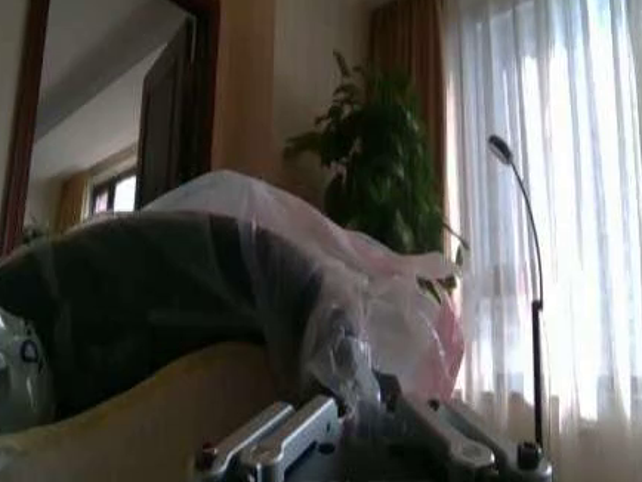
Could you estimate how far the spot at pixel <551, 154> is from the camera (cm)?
244.2 cm
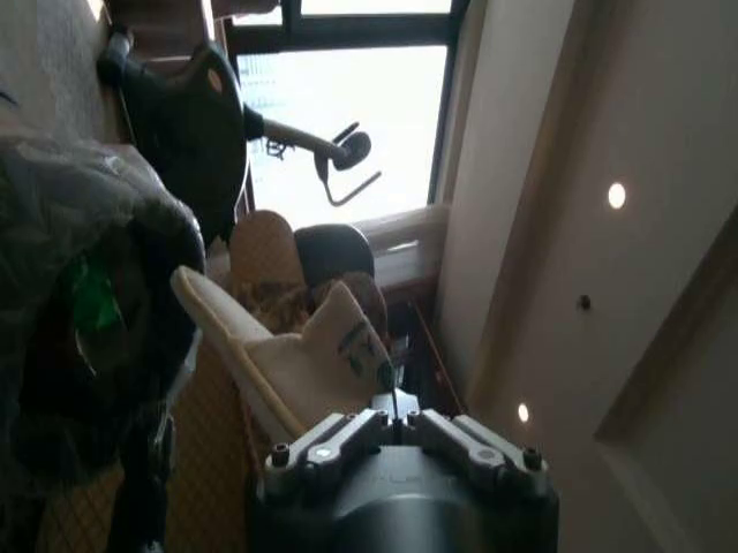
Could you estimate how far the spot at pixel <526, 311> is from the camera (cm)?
296.3 cm
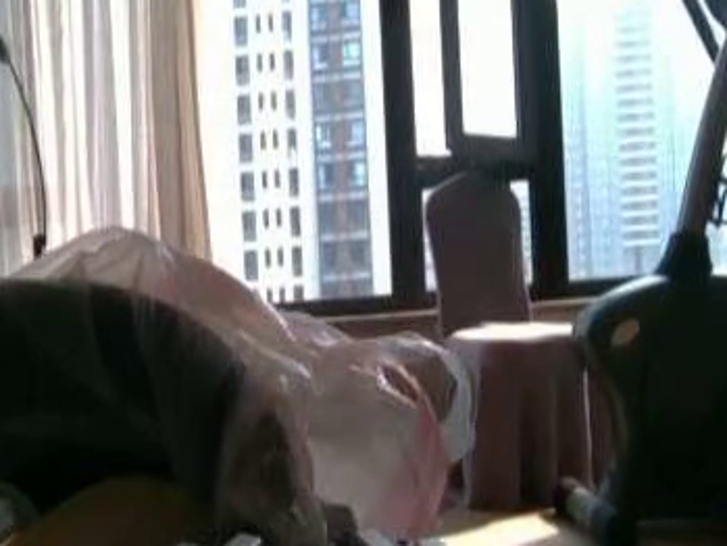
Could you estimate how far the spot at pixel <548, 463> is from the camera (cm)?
228.5 cm
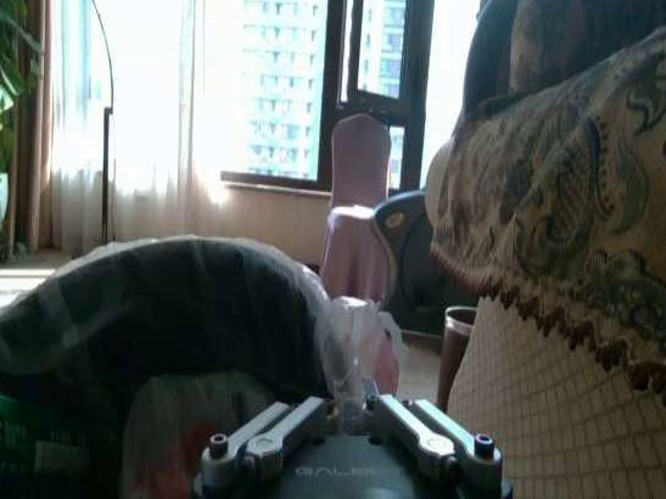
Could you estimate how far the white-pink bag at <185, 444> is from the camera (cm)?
21.7 cm
